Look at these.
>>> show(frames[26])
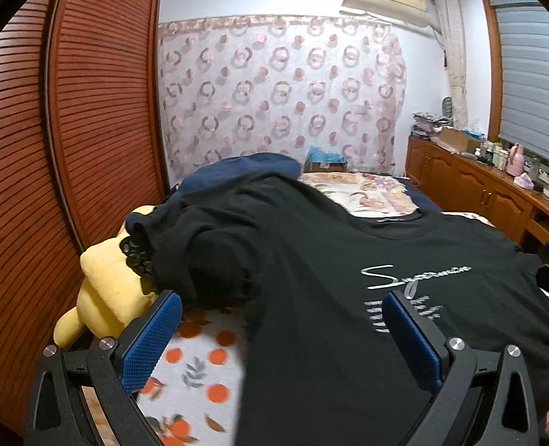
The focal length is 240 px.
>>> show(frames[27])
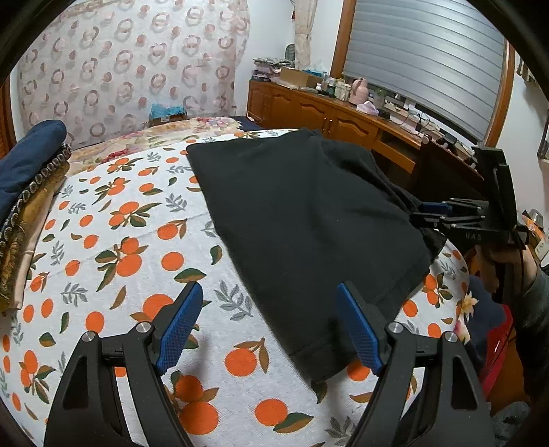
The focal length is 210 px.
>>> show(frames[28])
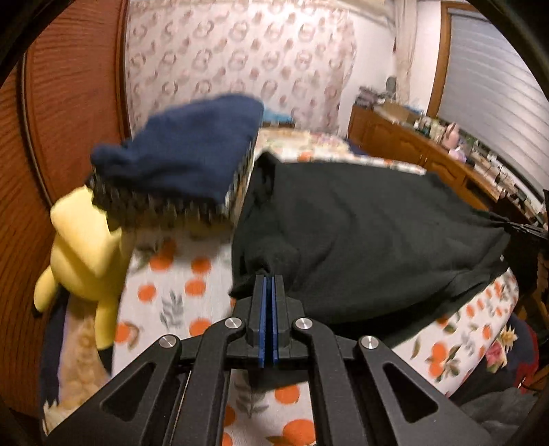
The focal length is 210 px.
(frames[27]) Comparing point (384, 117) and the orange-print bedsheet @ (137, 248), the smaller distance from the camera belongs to the orange-print bedsheet @ (137, 248).
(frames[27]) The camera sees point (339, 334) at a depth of 130 mm.
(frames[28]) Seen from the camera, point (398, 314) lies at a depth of 160 mm.
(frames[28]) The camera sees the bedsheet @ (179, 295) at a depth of 172 mm.
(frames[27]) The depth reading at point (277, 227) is 198 mm.
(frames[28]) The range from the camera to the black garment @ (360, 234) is 211 mm.
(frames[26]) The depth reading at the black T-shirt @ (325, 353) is 196 mm.
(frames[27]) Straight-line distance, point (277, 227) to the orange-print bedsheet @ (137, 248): 135 mm.
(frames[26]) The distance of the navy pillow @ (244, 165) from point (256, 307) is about 250 mm.
